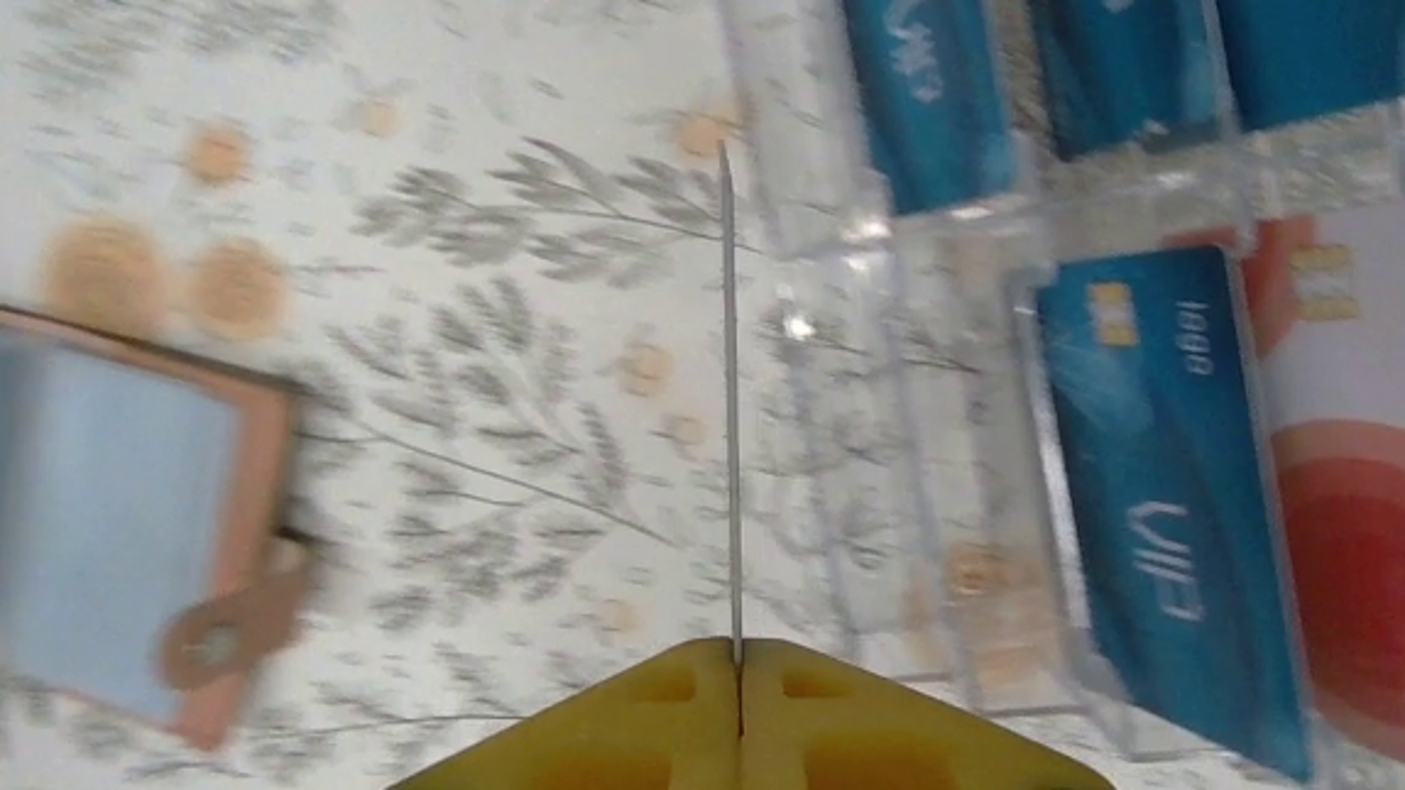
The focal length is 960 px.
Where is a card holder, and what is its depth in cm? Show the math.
Location: (113, 473)
Endpoints: (58, 686), (147, 345)
Span in pixels = sqrt((147 - 58)**2 + (686 - 345)**2) = 352 px
Physical span ~ 10.5 cm
Distance = focal length * physical span / span in pixels = 960 * 10.5 / 352 = 28.6 cm
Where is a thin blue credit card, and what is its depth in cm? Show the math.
Location: (1141, 336)
Endpoints: (1129, 258), (1215, 742)
Span in pixels = sqrt((1215 - 1129)**2 + (742 - 258)**2) = 492 px
Physical span ~ 8.4 cm
Distance = focal length * physical span / span in pixels = 960 * 8.4 / 492 = 16.4 cm
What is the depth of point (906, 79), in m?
0.190
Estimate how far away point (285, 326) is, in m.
0.266
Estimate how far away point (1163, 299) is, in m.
0.159
